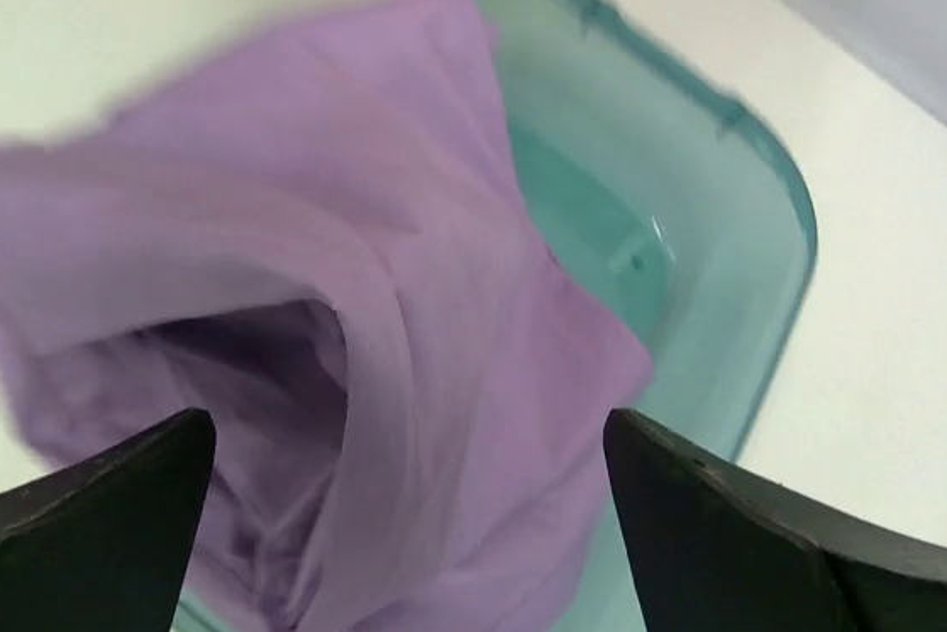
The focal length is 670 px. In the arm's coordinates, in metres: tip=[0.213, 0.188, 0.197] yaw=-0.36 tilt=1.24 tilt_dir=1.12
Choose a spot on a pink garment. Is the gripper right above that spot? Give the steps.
Pink garment: pixel (290, 246)
Spot straight below the gripper: (399, 425)
Gap right in the image ~ -0.029 m
Gap up in the image ~ 0.034 m
Image right, in the arm's axes = (cos(yaw), sin(yaw)) = (cos(-0.36), sin(-0.36)) = (0.936, -0.352)
Image up, in the arm's axes = (-sin(yaw), cos(yaw)) = (0.352, 0.936)
Move = gap right * image right + gap up * image up = -0.029 * (0.936, -0.352) + 0.034 * (0.352, 0.936) = (-0.015, 0.042) m
Goal = tip + move = (0.213, 0.188) + (-0.015, 0.042) = (0.198, 0.230) m
Length of the move = sqrt((-0.015)**2 + 0.042**2) = 0.045 m
Lined up (within 0.02 m)? 0.045 >= 0.02, so no
